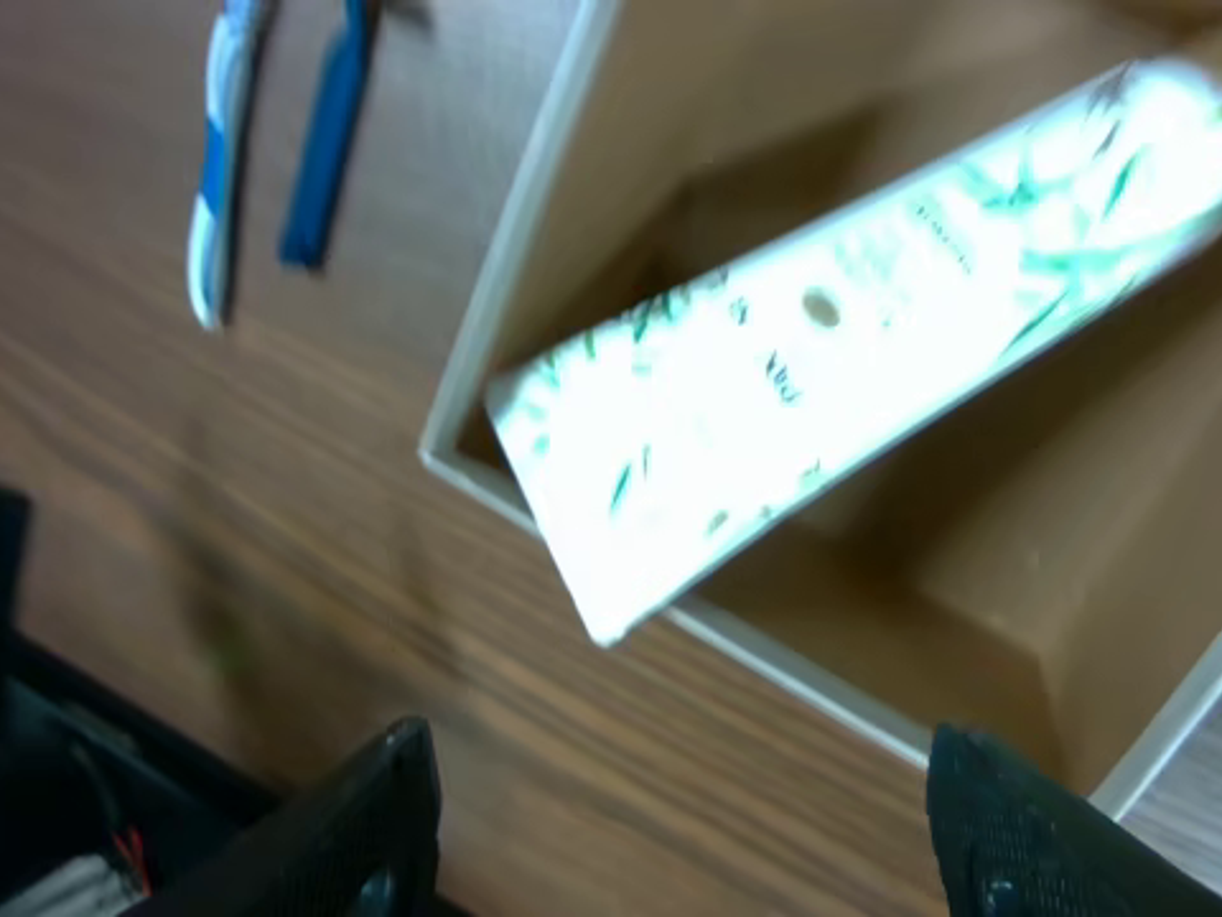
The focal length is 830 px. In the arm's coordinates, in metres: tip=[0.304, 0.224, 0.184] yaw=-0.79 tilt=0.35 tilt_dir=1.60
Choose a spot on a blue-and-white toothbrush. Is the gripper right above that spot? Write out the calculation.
Blue-and-white toothbrush: pixel (212, 207)
Spot straight below the gripper: (858, 453)
Gap right in the picture ~ -0.258 m
Gap up in the picture ~ 0.086 m
Picture right, in the arm's axes = (cos(yaw), sin(yaw)) = (cos(-0.79), sin(-0.79)) = (0.704, -0.710)
Picture up, in the arm's axes = (-sin(yaw), cos(yaw)) = (0.710, 0.704)
Move = gap right * picture right + gap up * picture up = -0.258 * (0.704, -0.710) + 0.086 * (0.710, 0.704) = (-0.121, 0.244) m
Goal = tip + move = (0.304, 0.224) + (-0.121, 0.244) = (0.183, 0.468) m
Length of the move = sqrt((-0.121)**2 + 0.244**2) = 0.272 m
Lined up (within 0.02 m)? 0.272 >= 0.02, so no
